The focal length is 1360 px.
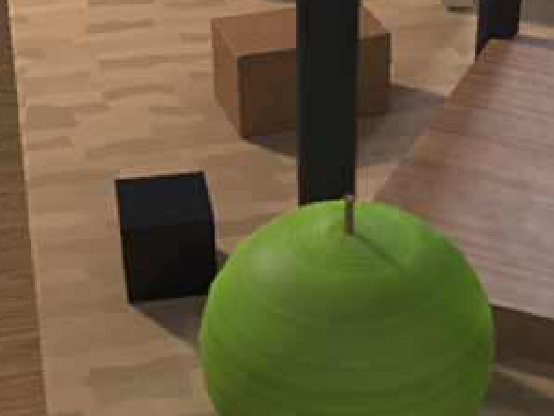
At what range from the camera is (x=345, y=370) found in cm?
32.4

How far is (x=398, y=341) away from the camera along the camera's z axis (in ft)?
1.066

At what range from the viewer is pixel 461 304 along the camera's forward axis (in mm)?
337

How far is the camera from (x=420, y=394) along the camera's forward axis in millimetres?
328

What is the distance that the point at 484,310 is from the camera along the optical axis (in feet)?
1.139
